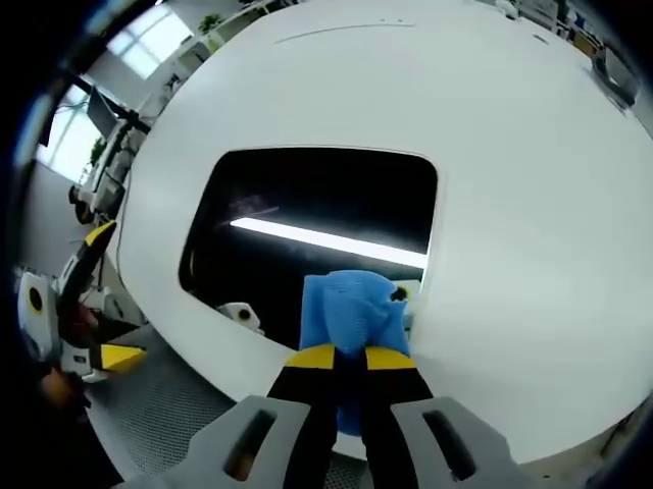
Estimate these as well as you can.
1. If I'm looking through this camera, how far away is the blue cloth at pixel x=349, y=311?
Roughly 0.099m.
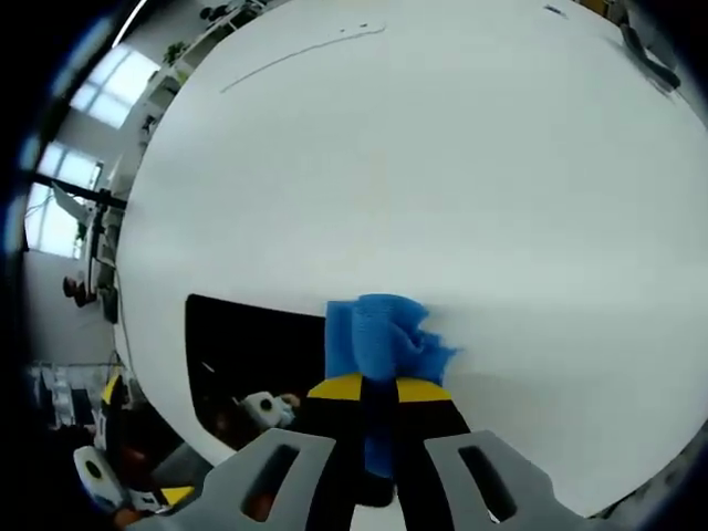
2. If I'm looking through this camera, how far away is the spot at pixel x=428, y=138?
Roughly 0.142m.
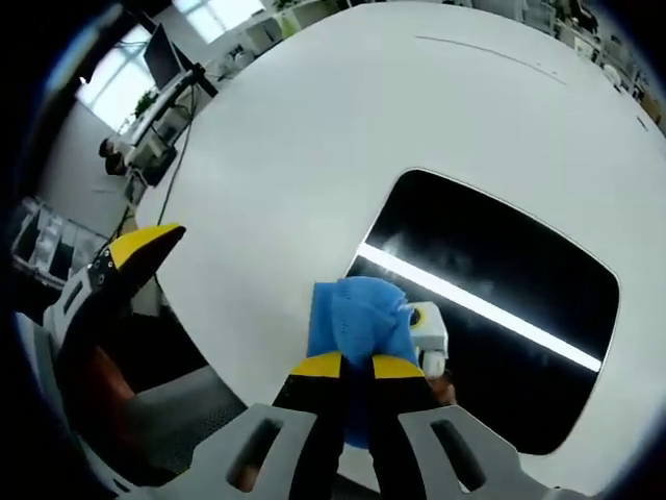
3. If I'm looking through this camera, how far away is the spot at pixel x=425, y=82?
Roughly 0.188m.
